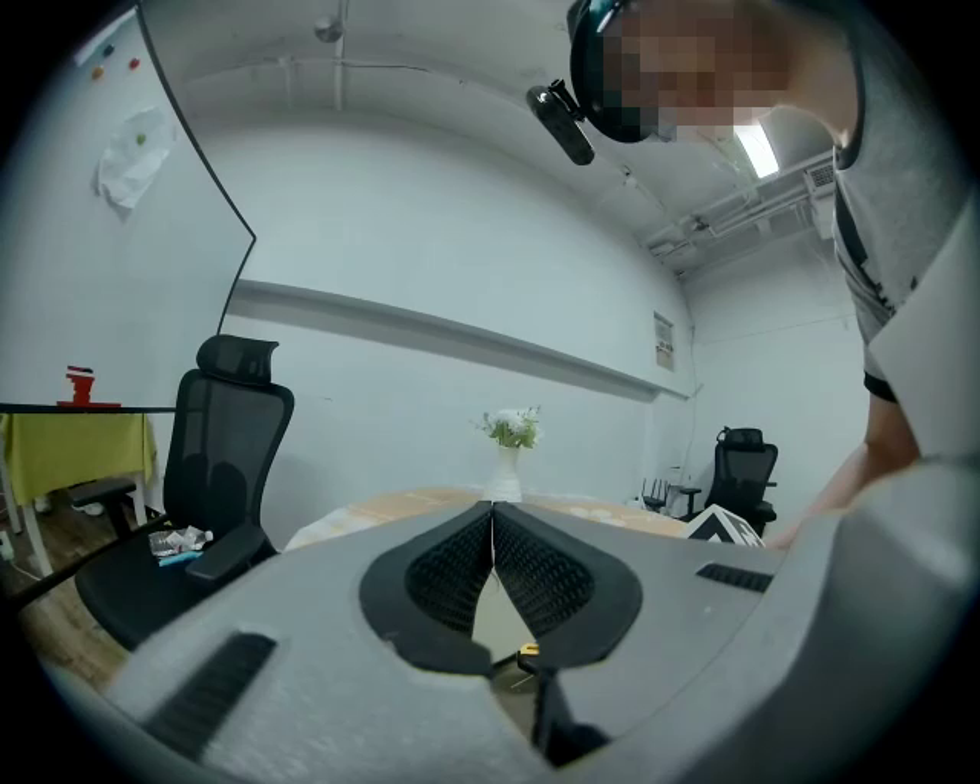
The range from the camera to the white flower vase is 55.2 cm.
